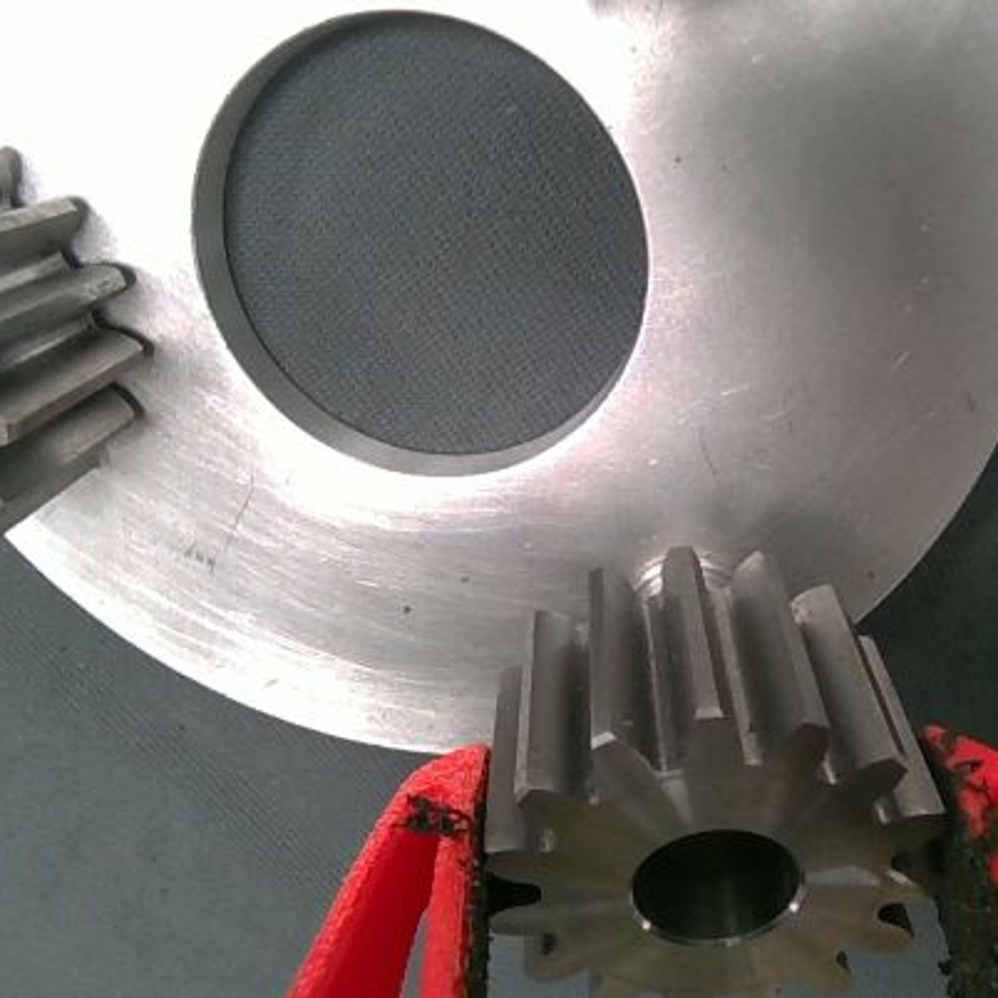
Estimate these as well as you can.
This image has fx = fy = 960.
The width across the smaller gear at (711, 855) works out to 1.5 inches.
